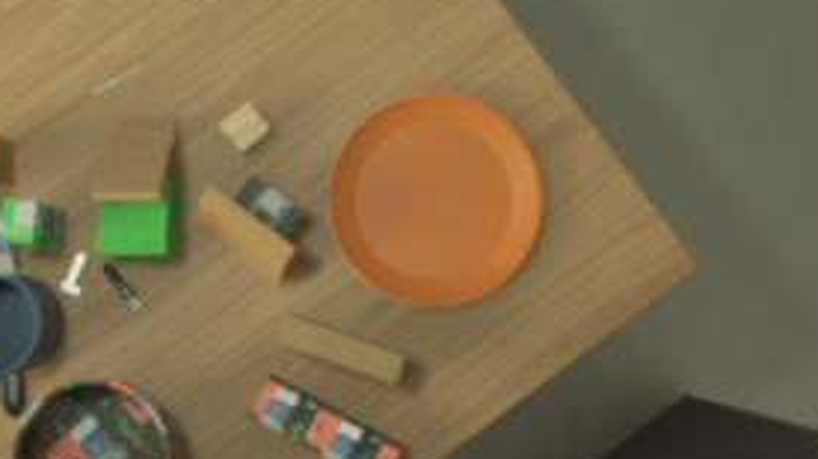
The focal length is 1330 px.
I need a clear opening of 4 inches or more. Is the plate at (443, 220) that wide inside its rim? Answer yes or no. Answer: Yes
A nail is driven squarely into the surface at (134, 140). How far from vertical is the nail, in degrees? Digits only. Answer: 49
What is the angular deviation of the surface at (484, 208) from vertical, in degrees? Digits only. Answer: 90
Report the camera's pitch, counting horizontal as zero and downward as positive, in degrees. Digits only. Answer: 86
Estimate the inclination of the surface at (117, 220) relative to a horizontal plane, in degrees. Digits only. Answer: 0
